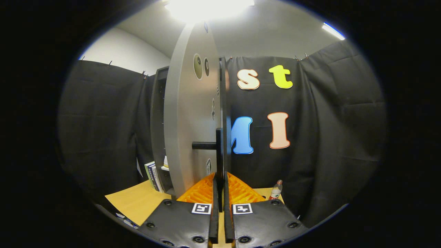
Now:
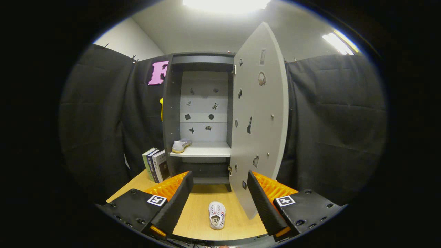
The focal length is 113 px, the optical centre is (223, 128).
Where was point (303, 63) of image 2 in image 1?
[315, 58]
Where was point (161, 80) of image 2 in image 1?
hidden
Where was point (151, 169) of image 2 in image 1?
[152, 179]
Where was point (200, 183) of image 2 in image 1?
hidden
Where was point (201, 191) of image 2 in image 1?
hidden
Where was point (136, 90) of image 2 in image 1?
[147, 103]
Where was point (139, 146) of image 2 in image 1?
[150, 156]
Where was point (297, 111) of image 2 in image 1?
[317, 118]
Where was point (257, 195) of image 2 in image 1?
on the gripper
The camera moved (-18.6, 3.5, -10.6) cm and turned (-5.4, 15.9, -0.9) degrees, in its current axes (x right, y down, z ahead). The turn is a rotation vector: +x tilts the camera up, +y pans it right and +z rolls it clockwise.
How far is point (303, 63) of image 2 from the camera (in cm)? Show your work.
Same point in image 1: (315, 58)
Lens distortion: too large to triangulate
Depth by eye ≈ 74.5 cm
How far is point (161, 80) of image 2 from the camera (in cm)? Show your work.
Same point in image 1: hidden, so can't triangulate
Depth by eye ≈ 80.1 cm
